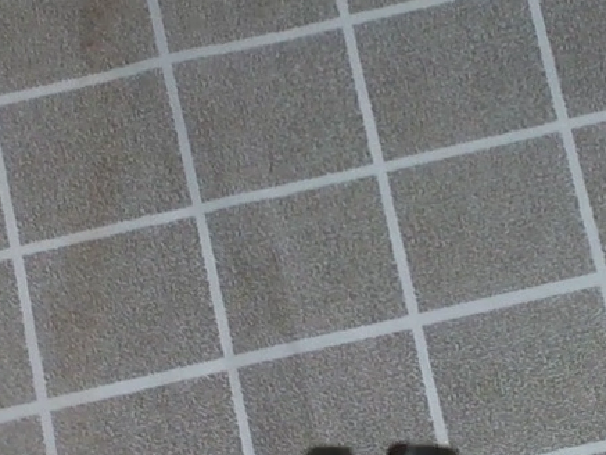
- pixel (272, 81) depth: 31.9 cm
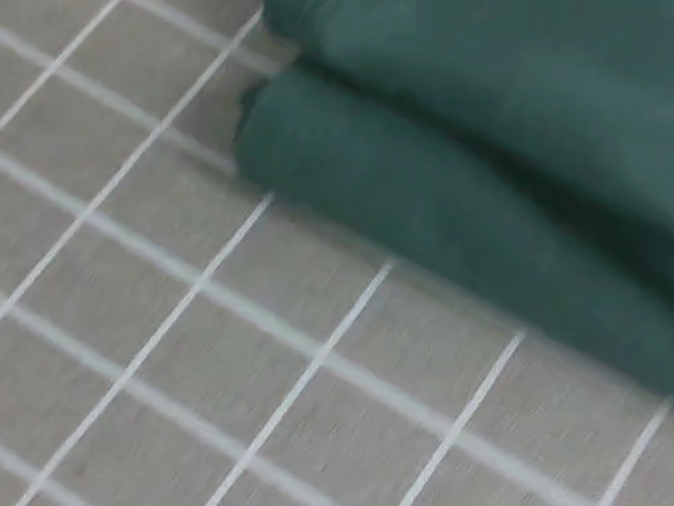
- pixel (288, 492) depth: 35.8 cm
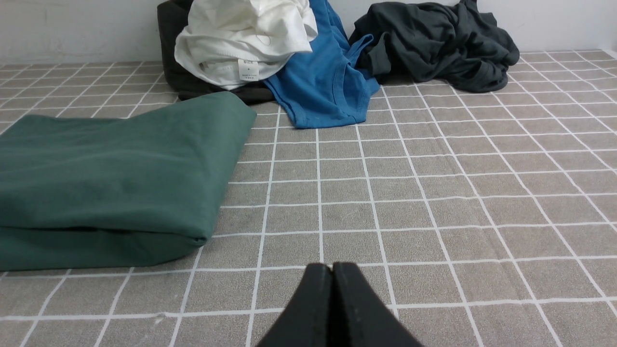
- pixel (266, 72) depth: 55.7 cm
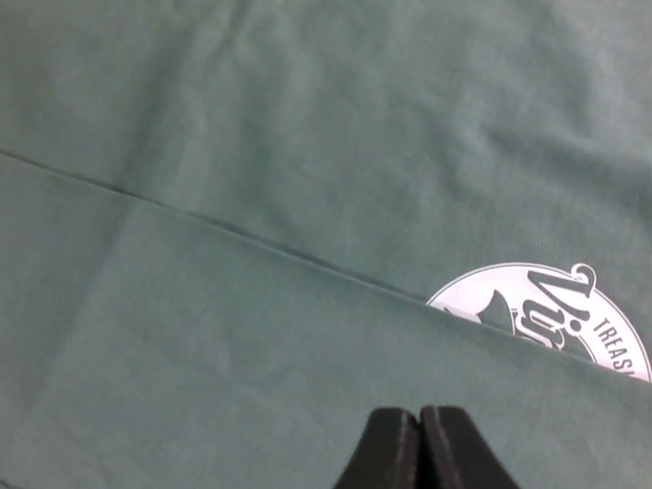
- pixel (560, 439) depth: 25.4 cm
